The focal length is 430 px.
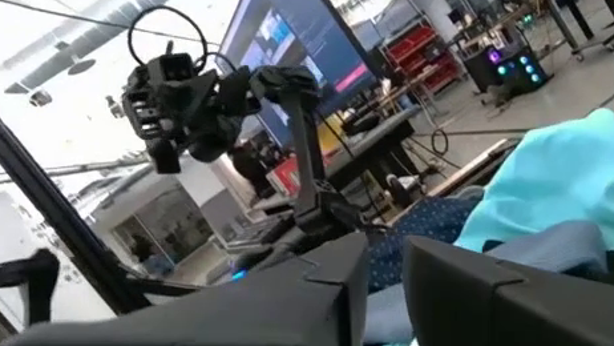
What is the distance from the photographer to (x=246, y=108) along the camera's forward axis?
58.4 centimetres

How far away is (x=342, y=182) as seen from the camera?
117.0 centimetres

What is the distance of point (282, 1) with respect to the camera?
1.152 m

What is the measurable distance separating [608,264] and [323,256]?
30.5 centimetres

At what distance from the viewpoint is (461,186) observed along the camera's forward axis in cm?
80.6

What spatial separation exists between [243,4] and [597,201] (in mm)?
1179

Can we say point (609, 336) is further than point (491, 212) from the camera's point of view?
No

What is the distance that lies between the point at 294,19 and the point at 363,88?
0.871 feet

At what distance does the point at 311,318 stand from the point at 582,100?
13.777 ft

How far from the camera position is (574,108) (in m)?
3.436

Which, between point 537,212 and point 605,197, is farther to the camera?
point 537,212

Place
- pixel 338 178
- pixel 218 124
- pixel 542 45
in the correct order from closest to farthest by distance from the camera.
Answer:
pixel 218 124 → pixel 338 178 → pixel 542 45

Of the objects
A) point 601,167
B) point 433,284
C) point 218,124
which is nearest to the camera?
point 433,284

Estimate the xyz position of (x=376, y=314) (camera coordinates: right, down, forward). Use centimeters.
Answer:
(6.1, 12.3, 36.9)

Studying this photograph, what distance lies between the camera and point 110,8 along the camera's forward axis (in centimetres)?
429.0

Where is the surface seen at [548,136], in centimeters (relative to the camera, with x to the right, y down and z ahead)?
(23.4, -3.5, 39.7)

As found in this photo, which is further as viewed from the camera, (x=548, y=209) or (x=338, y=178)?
(x=338, y=178)

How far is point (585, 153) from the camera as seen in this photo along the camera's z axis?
36.4cm

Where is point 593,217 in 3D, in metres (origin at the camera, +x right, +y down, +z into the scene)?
(0.238, 0.037, 0.337)

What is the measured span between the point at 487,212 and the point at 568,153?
0.091m

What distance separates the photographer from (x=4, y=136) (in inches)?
28.95

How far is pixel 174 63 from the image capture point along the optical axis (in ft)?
1.906
